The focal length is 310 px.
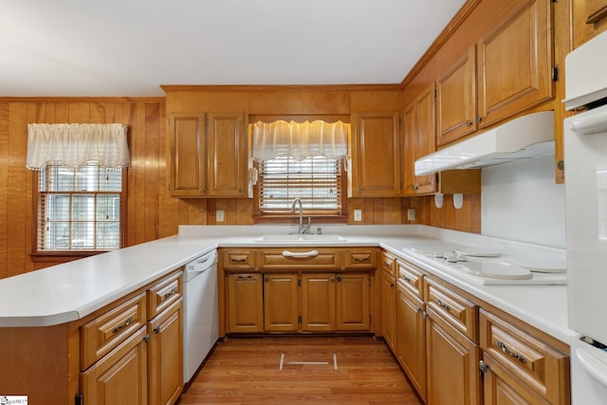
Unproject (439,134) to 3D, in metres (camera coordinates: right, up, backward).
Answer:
(0.96, 0.48, -2.18)

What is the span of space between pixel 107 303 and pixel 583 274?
138 centimetres

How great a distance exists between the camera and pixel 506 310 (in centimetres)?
97

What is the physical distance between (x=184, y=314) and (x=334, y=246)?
1.27m

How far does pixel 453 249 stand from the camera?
208 cm

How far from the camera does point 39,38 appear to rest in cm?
219

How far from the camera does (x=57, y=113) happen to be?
335 cm

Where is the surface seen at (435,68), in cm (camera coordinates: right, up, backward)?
(97, 98, -227)

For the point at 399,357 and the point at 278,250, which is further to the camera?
the point at 278,250

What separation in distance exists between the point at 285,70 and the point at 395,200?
5.52ft

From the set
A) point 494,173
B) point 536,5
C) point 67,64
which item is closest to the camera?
point 536,5

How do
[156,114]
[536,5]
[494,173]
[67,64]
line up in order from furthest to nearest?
[156,114]
[67,64]
[494,173]
[536,5]

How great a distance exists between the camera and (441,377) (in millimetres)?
1504

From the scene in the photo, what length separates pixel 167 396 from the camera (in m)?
1.67

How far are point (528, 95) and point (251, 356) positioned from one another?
7.97ft

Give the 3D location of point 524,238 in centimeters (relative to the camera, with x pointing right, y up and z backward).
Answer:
(126, -21, -177)

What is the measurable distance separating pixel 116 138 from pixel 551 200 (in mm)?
3734

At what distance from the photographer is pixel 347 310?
2.71 m

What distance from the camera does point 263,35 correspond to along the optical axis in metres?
2.16

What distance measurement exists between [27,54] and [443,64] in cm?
313

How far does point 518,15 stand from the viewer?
1.37 m
